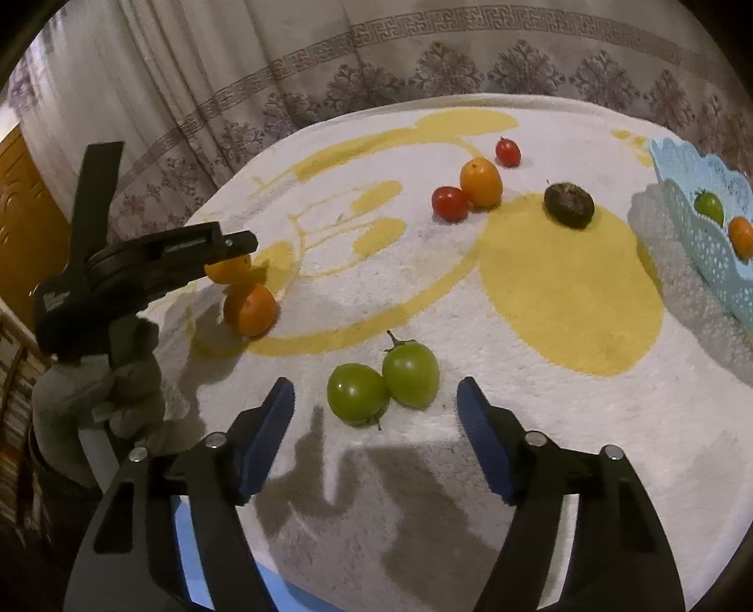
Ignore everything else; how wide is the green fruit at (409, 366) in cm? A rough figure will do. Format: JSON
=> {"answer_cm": 3}
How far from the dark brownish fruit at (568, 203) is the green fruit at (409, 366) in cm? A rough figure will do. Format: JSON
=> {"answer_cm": 16}
